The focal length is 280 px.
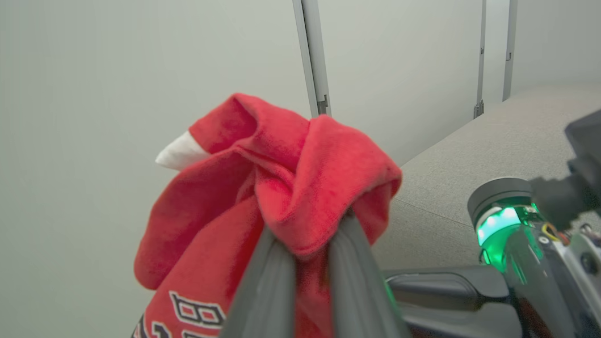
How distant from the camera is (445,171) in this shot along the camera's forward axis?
1.793 ft

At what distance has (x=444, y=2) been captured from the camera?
1006mm

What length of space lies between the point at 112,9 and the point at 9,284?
0.449m

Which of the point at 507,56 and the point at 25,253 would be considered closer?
the point at 25,253

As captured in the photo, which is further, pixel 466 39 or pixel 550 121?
pixel 466 39

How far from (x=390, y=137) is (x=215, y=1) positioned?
27.74 inches

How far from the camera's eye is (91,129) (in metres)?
0.450

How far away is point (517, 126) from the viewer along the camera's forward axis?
2.123ft

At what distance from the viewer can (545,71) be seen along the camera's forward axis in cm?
113.1

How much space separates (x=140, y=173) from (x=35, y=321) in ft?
0.934

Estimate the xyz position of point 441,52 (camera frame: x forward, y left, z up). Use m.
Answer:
(1.073, -0.576, 0.477)

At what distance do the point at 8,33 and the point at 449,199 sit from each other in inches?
27.83

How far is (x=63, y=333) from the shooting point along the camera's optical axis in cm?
49.0

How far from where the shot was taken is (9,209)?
1.349 ft

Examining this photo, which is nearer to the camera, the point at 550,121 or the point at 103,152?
the point at 103,152

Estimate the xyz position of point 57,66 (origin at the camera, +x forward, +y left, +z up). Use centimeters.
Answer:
(40.5, 35.5, 14.9)

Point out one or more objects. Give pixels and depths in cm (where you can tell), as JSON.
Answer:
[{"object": "pale panel", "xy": [97, 71], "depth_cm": 43.6}, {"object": "bunched red garment", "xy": [274, 185]}, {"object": "grey seat", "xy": [495, 139], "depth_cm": 60.9}]

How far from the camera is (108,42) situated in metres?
0.435
